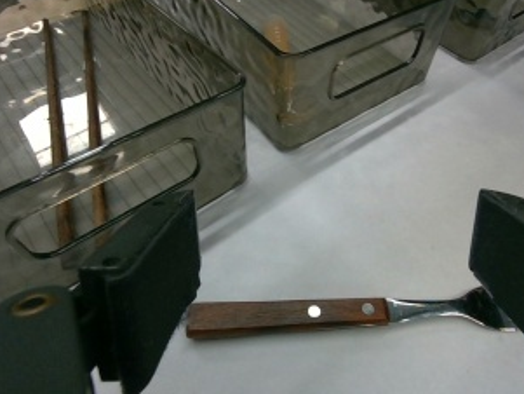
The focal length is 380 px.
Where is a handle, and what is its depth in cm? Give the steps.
Position in the image: (220, 319)
Opposite edges: (188, 321), (387, 310)
Size in pixels = √((387 - 188)² + (321 - 310)²) = 199 px
True size ≈ 9.7 cm
Depth = focal length · true size / size in pixels = 380 · 9.7 / 199 = 18.5 cm
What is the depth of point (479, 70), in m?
0.33
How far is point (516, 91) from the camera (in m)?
0.32
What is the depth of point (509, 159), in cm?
26.7
